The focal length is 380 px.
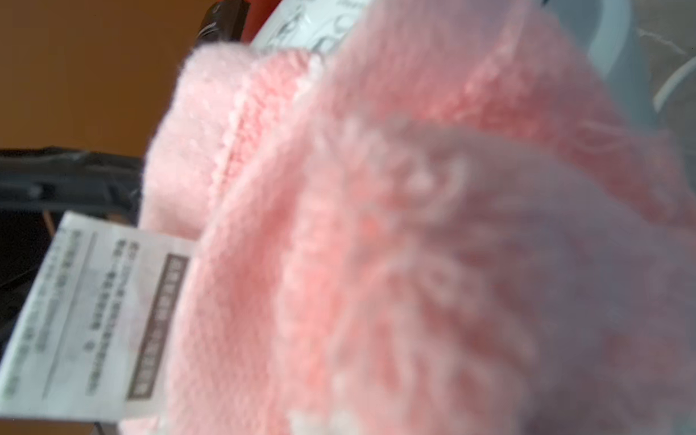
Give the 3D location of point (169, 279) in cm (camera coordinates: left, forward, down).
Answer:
(2.9, 6.4, 0.9)

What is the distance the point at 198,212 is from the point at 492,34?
5.3 cm

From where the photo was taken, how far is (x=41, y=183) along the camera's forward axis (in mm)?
98

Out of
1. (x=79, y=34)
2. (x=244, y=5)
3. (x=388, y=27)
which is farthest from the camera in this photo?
(x=79, y=34)

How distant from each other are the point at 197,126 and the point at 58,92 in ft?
2.076

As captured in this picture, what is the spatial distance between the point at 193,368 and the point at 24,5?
0.669 meters

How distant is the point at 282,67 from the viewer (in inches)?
2.44

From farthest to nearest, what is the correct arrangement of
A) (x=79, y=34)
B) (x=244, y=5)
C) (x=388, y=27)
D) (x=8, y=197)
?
(x=79, y=34) > (x=244, y=5) > (x=8, y=197) > (x=388, y=27)

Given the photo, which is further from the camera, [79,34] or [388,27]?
[79,34]

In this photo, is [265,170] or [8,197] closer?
[265,170]

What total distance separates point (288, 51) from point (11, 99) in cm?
63.9

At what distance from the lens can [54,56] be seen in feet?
1.772

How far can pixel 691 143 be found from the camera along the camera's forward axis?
0.242 m

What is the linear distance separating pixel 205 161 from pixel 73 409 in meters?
0.040

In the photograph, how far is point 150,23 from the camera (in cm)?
61.1

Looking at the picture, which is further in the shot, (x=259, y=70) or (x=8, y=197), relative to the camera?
(x=8, y=197)

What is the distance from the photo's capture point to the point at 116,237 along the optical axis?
0.210 feet

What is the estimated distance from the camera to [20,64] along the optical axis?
51.7 centimetres

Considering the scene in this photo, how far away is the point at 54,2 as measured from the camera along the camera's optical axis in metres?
0.531

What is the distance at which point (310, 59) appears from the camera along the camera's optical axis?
0.060 meters

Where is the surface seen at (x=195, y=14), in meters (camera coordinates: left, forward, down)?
(0.261, 0.653, -0.326)

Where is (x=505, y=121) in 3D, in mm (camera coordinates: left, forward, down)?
(-23, 54, -13)
